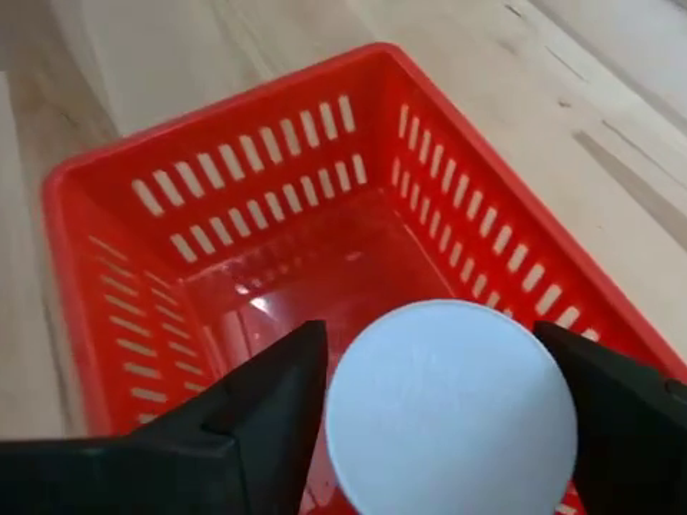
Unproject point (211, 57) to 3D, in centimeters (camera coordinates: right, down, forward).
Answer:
(-6.8, -10.4, 25.0)

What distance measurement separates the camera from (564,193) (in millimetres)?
181

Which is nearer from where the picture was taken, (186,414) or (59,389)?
(186,414)

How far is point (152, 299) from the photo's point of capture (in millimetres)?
149

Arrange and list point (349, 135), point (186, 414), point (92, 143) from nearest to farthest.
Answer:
point (186, 414) < point (349, 135) < point (92, 143)

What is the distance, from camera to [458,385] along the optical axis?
8.1 cm

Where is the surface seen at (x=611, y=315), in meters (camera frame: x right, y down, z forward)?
(0.059, 0.013, 0.096)

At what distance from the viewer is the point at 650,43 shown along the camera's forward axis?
0.220 metres

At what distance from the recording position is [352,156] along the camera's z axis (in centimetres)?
17.2

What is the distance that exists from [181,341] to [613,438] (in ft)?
0.406

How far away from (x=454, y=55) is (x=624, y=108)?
86mm

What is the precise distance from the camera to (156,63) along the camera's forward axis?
0.252 meters

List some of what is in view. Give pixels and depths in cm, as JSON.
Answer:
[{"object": "white-capped pill bottle", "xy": [448, 408], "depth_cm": 8.0}]

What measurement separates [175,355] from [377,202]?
0.092m

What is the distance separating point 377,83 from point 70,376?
145mm

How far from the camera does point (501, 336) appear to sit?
0.276 ft

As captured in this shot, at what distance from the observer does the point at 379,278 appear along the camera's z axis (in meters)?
0.171

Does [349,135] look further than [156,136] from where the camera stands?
Yes
